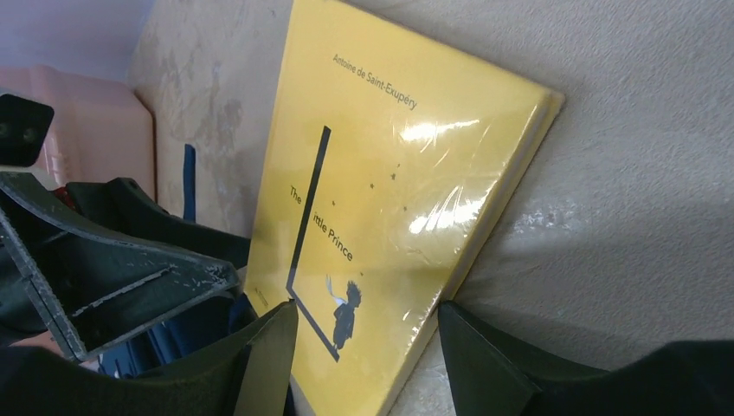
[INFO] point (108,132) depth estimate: 47 centimetres.
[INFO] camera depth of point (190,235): 28 centimetres.
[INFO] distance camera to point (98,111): 46 centimetres.
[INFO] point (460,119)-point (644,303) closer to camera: Point (644,303).
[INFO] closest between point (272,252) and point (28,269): Point (28,269).
